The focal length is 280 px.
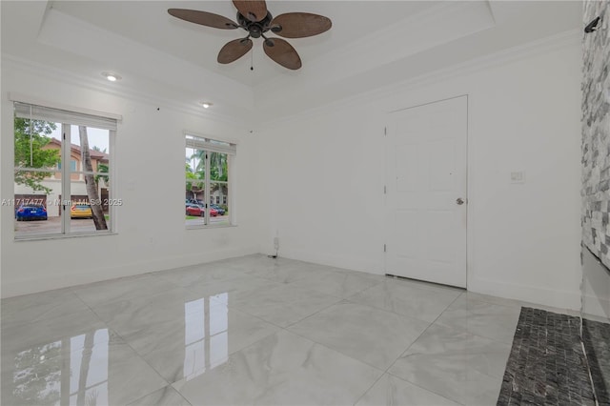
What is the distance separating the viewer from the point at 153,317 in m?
2.48

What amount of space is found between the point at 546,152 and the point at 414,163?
1300mm

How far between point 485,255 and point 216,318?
113 inches

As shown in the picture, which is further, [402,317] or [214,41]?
[214,41]

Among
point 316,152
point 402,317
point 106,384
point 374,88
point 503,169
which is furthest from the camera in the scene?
point 316,152

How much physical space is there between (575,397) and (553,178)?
208 centimetres

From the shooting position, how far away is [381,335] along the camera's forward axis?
2145mm

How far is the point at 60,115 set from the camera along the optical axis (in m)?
3.45

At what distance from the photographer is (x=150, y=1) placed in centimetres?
276

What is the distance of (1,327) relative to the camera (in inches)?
90.4

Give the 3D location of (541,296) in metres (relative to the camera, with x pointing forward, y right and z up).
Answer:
(2.77, 2.33, -0.92)

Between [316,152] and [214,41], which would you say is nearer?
[214,41]

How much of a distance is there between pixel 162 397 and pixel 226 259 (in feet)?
11.6

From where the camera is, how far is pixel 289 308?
271 centimetres

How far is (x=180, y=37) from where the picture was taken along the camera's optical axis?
333 cm

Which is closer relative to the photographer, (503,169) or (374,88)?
(503,169)

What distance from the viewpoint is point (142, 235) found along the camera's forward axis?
160 inches

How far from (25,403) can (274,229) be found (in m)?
4.09

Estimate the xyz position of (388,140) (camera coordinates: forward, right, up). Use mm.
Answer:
(3881, 1147, 858)

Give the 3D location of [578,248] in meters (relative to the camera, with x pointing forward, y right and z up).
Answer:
(2.61, 2.53, -0.42)

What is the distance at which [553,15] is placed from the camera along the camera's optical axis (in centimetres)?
242

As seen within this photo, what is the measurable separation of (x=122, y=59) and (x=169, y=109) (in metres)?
1.07

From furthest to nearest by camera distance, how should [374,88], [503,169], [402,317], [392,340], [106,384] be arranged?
[374,88] → [503,169] → [402,317] → [392,340] → [106,384]
